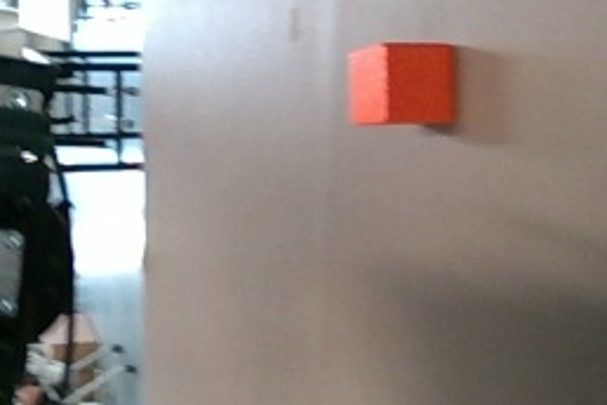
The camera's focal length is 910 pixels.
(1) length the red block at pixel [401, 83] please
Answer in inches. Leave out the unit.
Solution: 2.7
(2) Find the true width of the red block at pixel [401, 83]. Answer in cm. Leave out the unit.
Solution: 4.8
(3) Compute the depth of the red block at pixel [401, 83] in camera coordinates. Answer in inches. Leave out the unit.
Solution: 22.4
